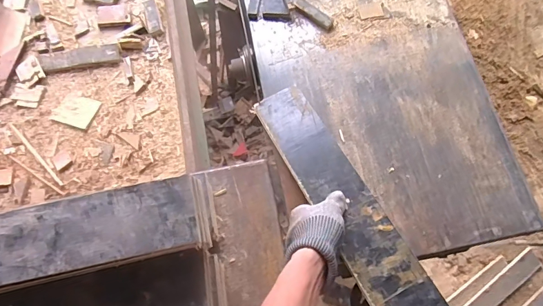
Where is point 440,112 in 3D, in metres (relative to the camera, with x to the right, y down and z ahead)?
(0.285, -0.069, 0.652)

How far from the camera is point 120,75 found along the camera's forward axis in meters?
0.771

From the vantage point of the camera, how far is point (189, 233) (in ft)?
1.486

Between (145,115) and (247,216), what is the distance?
28.2 cm

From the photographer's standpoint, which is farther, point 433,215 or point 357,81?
point 357,81

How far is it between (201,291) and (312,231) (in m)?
0.157

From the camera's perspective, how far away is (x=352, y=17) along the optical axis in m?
0.707

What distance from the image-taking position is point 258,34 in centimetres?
71.0

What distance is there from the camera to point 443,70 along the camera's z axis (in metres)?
0.675

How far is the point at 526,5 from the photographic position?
150.0 centimetres

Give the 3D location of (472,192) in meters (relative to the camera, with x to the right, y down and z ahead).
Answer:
(0.316, 0.061, 0.611)

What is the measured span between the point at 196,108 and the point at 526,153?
47.76 inches

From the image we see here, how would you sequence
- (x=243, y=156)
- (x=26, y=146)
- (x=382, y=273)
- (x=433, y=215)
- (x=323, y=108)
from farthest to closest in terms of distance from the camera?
(x=243, y=156) > (x=26, y=146) > (x=323, y=108) > (x=433, y=215) > (x=382, y=273)

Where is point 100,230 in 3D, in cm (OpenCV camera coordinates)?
(-19.8, 8.9, 45.8)

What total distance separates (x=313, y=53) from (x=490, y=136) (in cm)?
32.6

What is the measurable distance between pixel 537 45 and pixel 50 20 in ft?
5.348

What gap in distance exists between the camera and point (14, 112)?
0.759 meters

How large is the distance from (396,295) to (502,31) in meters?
1.386

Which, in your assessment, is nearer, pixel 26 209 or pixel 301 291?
pixel 301 291

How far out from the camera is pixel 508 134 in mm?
1376

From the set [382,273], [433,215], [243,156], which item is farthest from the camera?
[243,156]

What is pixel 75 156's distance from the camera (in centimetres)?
72.4

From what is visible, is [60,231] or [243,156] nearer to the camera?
[60,231]
